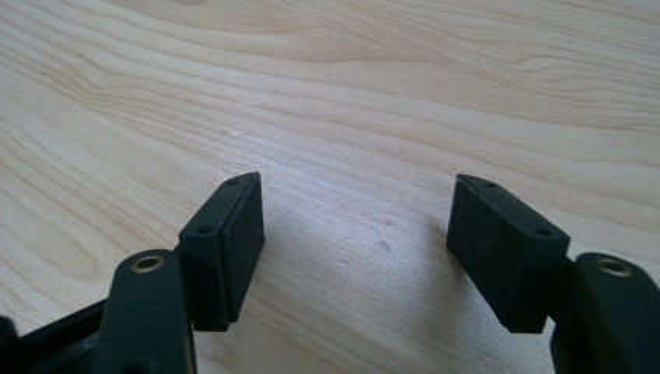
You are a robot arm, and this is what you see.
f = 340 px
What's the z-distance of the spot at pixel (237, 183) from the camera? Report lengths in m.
0.085 m
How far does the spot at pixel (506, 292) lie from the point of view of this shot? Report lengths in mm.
72 mm
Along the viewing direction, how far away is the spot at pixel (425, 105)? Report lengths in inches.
5.3 in
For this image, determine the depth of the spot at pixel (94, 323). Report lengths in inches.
2.4 in
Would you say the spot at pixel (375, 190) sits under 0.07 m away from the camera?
Nope
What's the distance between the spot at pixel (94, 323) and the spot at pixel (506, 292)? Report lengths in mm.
81 mm
